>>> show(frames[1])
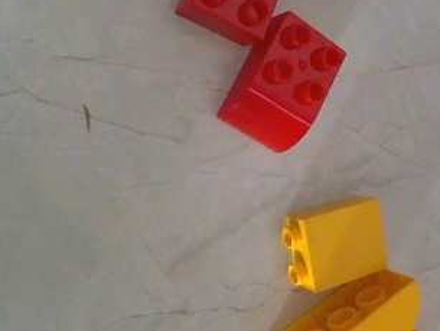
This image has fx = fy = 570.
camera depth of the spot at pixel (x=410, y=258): 10.5 in.
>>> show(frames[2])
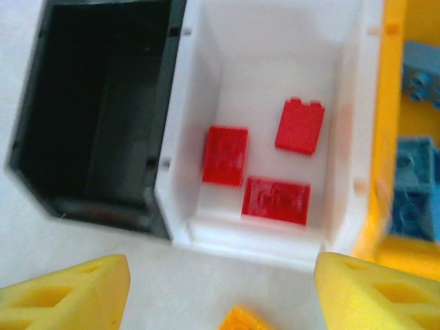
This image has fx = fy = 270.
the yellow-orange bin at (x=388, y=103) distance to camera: 5.6 in.
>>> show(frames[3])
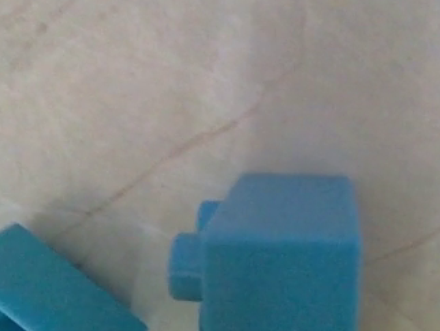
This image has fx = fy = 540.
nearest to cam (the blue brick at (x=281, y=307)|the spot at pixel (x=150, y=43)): The blue brick at (x=281, y=307).
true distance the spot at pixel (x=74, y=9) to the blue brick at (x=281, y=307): 2.4 in.
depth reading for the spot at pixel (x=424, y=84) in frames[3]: 3.4 in.
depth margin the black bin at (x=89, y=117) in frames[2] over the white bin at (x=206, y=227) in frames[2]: 2.8 in.
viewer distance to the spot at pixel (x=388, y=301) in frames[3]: 3.7 in.
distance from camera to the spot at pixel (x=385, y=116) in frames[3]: 3.5 in.
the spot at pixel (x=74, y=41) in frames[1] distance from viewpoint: 8.2 in.
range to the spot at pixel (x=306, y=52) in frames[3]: 3.5 in.
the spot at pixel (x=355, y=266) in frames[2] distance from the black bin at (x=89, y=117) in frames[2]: 10.1 in.
